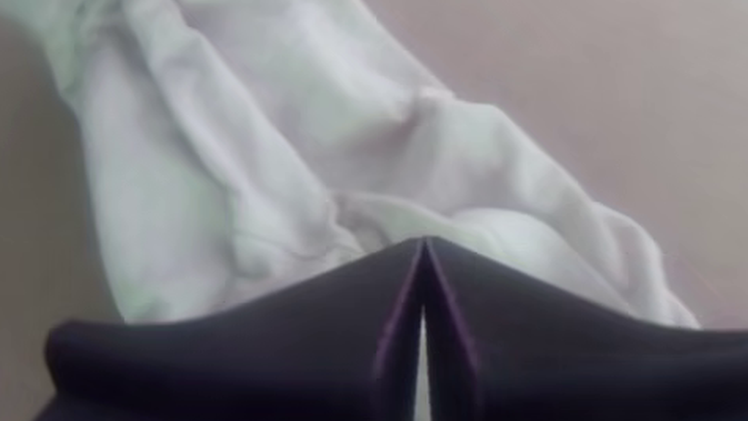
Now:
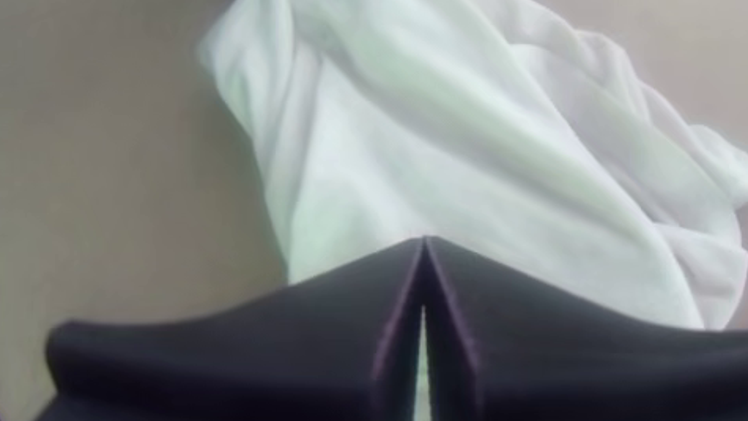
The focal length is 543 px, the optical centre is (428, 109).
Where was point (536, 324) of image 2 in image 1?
on the gripper
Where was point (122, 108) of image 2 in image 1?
out of view
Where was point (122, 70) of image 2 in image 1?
out of view
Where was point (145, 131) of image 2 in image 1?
out of view
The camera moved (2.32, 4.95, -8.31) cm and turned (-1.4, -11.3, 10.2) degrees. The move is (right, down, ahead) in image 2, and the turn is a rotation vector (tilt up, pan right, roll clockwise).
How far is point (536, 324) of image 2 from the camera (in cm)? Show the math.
Same point in image 1: it moves with the camera, so can't triangulate
Depth ≈ 5.7 cm
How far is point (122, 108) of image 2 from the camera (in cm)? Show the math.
Same point in image 1: out of view, so can't triangulate
Depth ≈ 32.3 cm
